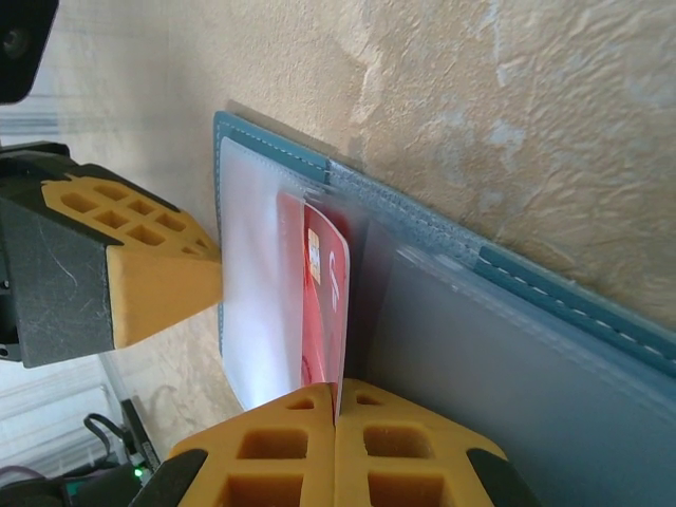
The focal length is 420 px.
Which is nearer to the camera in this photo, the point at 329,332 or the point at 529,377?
the point at 529,377

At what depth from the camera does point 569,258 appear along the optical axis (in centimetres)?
6.1

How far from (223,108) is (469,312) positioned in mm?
105

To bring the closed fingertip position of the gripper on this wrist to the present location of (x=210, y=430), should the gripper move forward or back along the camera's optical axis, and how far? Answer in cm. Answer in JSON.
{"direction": "back", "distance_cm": 2.4}

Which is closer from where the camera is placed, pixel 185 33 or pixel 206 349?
pixel 185 33

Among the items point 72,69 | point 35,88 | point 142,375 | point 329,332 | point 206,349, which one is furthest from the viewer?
point 35,88

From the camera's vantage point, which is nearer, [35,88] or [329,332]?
[329,332]

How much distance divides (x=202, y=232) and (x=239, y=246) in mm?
31

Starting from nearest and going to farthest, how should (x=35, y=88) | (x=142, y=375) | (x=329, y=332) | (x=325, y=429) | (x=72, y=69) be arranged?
(x=325, y=429), (x=329, y=332), (x=72, y=69), (x=142, y=375), (x=35, y=88)

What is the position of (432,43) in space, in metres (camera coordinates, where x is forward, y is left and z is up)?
(0.072, -0.017, 0.036)

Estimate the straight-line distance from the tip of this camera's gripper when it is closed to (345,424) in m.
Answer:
0.023

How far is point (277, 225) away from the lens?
0.115 m

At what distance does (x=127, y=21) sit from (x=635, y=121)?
8.68 inches

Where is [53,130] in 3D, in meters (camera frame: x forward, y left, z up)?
(0.495, 0.339, 0.145)

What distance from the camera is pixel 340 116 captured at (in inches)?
3.69

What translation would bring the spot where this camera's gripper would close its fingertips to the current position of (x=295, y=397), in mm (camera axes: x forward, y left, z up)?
(-12, 9, 5)

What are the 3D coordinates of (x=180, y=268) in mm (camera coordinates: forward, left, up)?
(134, 50, -6)

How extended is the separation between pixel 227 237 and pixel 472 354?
9.2 centimetres

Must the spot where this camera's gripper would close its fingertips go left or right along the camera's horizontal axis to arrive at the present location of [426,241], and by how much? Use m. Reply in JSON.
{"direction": "right", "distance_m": 0.017}

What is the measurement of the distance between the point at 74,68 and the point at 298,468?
1.220ft

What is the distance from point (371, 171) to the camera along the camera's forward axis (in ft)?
0.295

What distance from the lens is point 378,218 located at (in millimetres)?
91

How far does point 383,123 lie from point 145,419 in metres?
0.431

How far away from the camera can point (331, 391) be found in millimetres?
85

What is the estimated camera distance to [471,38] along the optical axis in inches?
2.60

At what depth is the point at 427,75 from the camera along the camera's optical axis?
0.074 meters

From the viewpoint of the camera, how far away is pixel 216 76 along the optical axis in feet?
0.451
